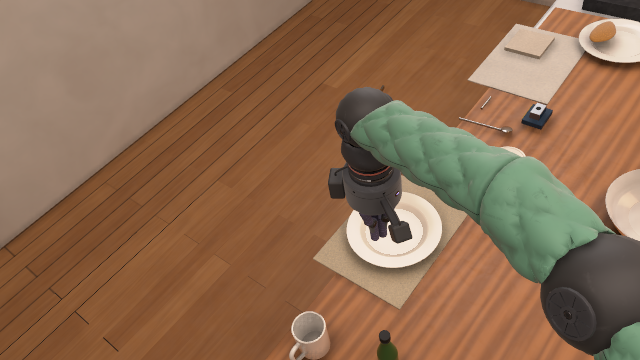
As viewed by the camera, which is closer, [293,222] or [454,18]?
[293,222]

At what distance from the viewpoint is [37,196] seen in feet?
9.045

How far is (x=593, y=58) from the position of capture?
72.25 inches

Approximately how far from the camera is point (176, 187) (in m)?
2.800

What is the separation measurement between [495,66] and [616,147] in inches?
19.97

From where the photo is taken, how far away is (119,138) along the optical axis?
118.77 inches

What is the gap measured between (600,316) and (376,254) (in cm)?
102.8

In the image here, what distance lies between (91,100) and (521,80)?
6.944 ft

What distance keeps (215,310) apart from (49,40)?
1.479 meters

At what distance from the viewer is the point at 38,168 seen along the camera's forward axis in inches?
106.40

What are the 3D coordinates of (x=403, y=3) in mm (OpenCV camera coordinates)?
(568, -1202, 3641)

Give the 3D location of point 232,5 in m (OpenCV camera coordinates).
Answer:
(-0.539, -1.076, 3.297)

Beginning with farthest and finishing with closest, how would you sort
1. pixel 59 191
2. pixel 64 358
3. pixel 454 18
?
pixel 454 18 > pixel 59 191 > pixel 64 358

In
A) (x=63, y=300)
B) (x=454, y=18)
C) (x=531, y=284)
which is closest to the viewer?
(x=531, y=284)

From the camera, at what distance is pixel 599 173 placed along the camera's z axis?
4.941 feet

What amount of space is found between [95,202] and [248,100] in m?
1.033

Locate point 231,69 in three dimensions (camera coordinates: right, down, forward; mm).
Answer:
(-570, -711, 3442)

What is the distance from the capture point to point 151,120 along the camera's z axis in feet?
10.317

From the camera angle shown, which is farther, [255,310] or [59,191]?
[59,191]

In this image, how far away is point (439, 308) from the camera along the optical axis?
131.1cm

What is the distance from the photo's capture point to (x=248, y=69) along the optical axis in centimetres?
341.2

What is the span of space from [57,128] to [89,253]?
0.660 m
